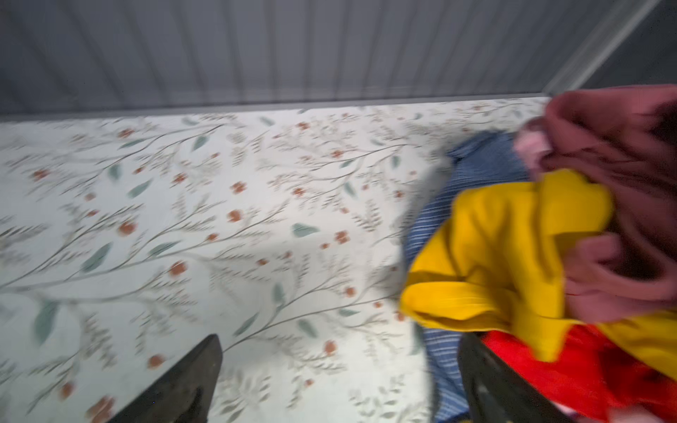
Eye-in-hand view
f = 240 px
If the hand sits mid-frame, which side of it, right or left, has less room to spare because of the cloth at pixel <485, 281>?

Right.

If the camera had to face away from the cloth at pixel <485, 281>, which way would it rotate, left or right?

Left.

If the photo were rotated a quarter turn counterclockwise, would the dusty-rose garment at pixel <612, 128> end up nearer the top or bottom?

Top.

